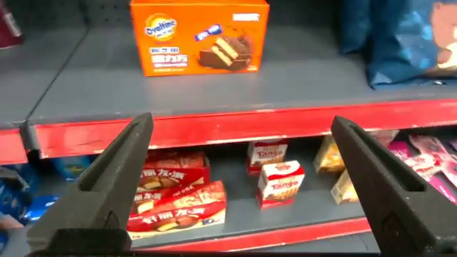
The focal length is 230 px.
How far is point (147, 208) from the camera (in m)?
0.523
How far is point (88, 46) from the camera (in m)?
0.426
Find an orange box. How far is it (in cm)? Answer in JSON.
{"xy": [201, 36], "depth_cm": 32.7}
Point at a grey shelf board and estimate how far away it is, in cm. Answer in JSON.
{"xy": [32, 61], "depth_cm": 37.4}
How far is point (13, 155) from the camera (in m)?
0.280
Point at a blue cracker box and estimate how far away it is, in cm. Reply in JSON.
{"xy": [415, 23], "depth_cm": 32.2}
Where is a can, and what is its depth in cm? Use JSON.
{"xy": [11, 38], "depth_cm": 40.1}
